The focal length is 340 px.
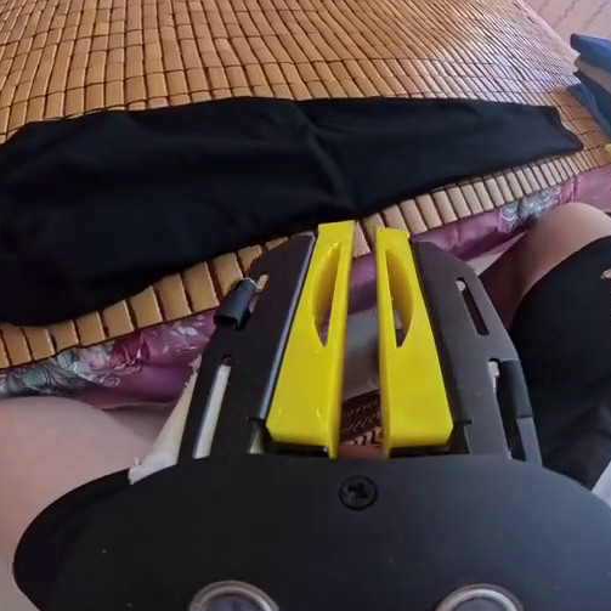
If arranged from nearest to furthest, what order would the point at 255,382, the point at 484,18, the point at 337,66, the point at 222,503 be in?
1. the point at 222,503
2. the point at 255,382
3. the point at 337,66
4. the point at 484,18

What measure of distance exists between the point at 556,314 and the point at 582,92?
72.9 cm

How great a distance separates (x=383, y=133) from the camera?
0.354 m

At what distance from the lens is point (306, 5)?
453 mm

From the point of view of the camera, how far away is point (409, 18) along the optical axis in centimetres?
50.3

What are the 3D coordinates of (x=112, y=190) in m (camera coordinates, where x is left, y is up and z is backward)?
(0.181, 0.094, -0.281)

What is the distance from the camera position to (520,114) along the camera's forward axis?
0.439 metres

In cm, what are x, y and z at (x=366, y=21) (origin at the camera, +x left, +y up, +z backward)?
(-9.1, 50.4, -46.6)

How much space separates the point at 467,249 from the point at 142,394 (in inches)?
17.06

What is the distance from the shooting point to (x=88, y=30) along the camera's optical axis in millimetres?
343

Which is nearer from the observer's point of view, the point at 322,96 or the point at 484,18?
the point at 322,96

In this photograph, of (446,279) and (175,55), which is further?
(175,55)

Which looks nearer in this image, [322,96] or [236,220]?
[236,220]

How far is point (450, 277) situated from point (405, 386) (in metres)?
0.038

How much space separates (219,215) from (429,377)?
0.861 feet

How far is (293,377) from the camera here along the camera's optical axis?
78mm

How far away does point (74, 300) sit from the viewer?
26.0 cm

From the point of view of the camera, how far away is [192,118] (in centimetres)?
31.4

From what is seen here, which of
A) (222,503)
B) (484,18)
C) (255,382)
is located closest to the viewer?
(222,503)

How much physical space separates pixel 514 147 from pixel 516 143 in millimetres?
14

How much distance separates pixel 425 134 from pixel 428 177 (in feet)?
0.235

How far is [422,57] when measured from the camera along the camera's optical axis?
456 mm

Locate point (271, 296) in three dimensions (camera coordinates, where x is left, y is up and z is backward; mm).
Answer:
(9, 2, -94)
